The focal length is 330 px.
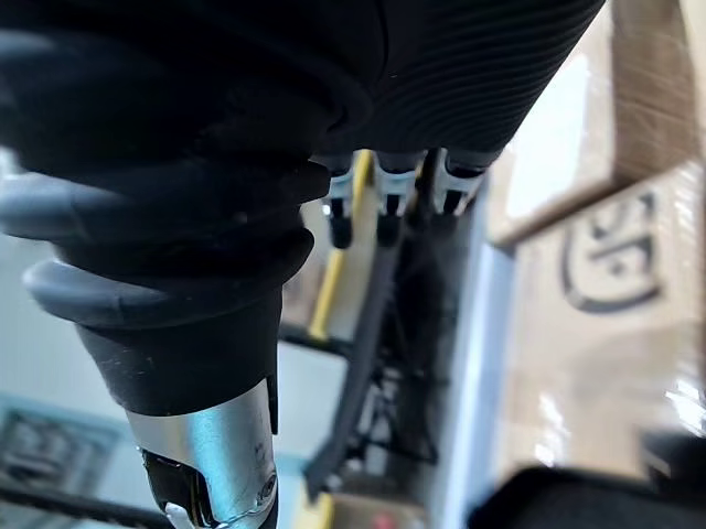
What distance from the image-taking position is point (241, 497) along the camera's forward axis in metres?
0.076

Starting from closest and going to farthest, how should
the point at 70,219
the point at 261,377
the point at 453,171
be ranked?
1. the point at 70,219
2. the point at 261,377
3. the point at 453,171

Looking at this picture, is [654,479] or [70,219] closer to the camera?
[70,219]

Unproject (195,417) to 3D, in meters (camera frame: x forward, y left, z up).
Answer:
(0.062, 0.027, -0.026)

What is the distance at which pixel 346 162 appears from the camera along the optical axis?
0.388 feet

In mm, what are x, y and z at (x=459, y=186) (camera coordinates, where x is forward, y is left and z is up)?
(124, -43, 34)

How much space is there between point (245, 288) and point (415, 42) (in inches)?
1.82

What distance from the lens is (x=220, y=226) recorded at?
1.86 inches

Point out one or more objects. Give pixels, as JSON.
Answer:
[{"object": "bin", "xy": [612, 254]}]

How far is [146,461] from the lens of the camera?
6.7 centimetres

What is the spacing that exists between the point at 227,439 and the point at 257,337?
0.023m

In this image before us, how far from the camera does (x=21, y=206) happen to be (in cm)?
4.2

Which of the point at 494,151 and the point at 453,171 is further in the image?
the point at 453,171

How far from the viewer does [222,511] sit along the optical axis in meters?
0.075

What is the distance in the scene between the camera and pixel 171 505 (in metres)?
0.071

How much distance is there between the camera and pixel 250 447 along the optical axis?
72 mm

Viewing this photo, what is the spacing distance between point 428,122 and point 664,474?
14.9 cm
